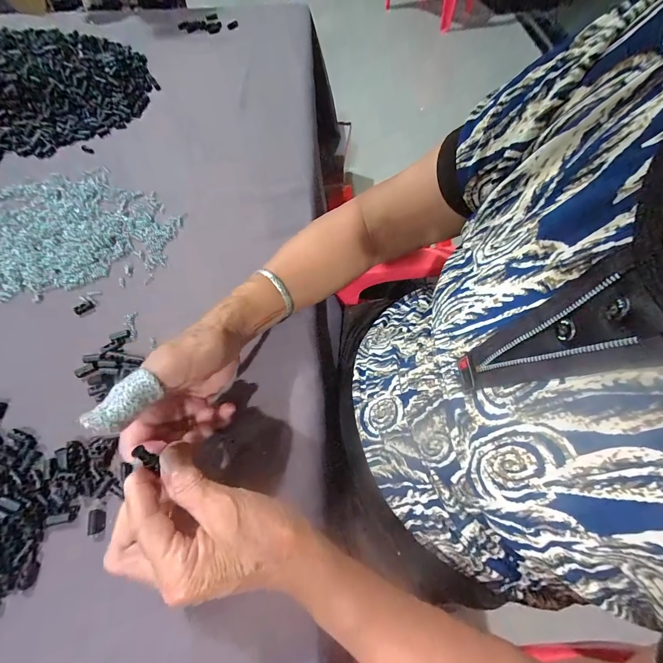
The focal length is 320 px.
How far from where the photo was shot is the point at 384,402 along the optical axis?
30.3 centimetres

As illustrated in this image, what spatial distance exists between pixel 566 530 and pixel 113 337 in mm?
406

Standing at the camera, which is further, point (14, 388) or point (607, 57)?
point (14, 388)

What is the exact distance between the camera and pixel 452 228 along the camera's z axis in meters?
0.326

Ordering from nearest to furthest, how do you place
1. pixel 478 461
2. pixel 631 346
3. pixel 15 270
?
pixel 631 346 → pixel 478 461 → pixel 15 270

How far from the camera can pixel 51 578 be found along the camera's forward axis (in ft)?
1.600

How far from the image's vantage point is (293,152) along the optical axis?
39.64 inches

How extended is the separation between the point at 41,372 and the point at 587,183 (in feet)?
2.434

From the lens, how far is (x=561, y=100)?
195mm

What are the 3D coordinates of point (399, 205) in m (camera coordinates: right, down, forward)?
(0.069, -0.128, 0.327)

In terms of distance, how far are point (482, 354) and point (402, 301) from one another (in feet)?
0.615

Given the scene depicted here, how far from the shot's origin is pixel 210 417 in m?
0.259

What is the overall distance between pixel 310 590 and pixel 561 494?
0.158 meters

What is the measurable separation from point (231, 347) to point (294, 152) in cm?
94.1

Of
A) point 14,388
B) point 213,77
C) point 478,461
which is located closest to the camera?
point 478,461

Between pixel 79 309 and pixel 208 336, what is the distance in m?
0.227

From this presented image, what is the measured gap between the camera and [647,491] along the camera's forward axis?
143 millimetres

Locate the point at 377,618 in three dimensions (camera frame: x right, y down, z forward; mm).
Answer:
(28, 176, 197)

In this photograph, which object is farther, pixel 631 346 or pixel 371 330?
pixel 371 330

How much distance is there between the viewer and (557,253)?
19.0 centimetres

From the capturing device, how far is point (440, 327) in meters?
0.274

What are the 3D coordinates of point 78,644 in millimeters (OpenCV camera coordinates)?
(-365, 451, 462)

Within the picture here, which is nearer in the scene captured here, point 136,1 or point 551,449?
point 551,449
